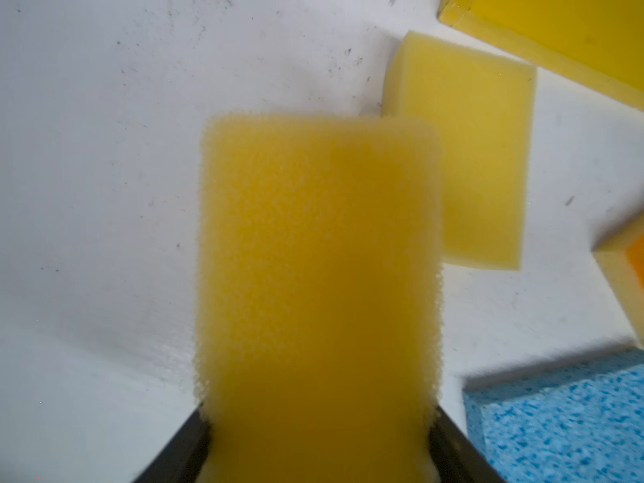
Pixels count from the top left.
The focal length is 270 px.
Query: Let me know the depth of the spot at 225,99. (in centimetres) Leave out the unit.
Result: 14.2
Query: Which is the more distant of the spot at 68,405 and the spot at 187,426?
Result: spot at 68,405
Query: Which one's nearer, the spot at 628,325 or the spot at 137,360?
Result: spot at 137,360
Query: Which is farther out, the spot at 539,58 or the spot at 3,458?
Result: spot at 539,58
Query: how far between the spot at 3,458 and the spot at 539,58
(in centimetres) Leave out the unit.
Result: 34.2
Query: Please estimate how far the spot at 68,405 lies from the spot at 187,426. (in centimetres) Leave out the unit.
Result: 10.1
